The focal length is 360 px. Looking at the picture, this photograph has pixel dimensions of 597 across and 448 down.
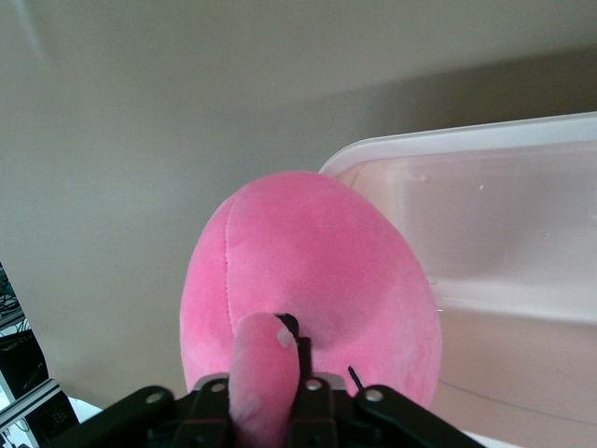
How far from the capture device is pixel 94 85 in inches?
21.54

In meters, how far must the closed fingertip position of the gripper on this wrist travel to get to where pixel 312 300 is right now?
0.032

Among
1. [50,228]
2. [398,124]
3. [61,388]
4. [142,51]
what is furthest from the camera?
[61,388]

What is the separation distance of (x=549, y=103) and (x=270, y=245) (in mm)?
264

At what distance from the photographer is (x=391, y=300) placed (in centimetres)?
18.9

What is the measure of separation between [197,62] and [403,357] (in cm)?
41.7

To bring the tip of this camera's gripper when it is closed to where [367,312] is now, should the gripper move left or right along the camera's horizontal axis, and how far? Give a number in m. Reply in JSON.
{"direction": "right", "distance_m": 0.044}

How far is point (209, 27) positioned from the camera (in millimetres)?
419

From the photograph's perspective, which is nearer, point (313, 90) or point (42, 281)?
point (313, 90)

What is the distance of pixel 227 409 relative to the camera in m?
0.104

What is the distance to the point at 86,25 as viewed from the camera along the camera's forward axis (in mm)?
512

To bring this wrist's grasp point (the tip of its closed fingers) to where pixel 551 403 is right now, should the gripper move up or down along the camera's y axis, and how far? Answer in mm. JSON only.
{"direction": "down", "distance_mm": 85}

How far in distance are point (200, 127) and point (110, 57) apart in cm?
18.1

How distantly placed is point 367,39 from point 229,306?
0.956 feet

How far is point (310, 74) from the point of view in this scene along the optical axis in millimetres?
381

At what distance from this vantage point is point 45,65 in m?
0.588

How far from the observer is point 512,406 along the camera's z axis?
0.294 m

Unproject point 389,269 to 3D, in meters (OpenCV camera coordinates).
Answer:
(0.048, 0.024, 0.197)

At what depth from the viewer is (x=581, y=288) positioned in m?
0.316

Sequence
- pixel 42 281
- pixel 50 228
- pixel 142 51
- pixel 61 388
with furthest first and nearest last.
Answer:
pixel 61 388
pixel 42 281
pixel 50 228
pixel 142 51

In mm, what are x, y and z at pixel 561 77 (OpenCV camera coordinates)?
(206, -117, 282)

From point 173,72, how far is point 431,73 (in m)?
0.321

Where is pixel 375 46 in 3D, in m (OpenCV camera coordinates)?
(0.071, -0.171, 0.342)

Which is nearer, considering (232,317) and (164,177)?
(232,317)

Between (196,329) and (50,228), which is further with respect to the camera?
(50,228)

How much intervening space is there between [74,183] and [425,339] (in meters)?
0.690

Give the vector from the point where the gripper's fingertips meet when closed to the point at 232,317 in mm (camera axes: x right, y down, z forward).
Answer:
(-21, -16, 7)
